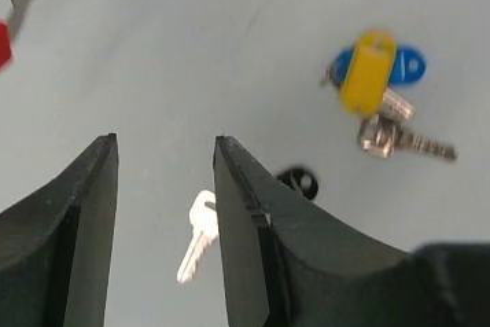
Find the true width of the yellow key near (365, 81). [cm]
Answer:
2.0 centimeters
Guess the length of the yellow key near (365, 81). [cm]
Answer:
4.9 centimeters
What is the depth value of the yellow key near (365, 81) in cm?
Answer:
29.4 centimeters
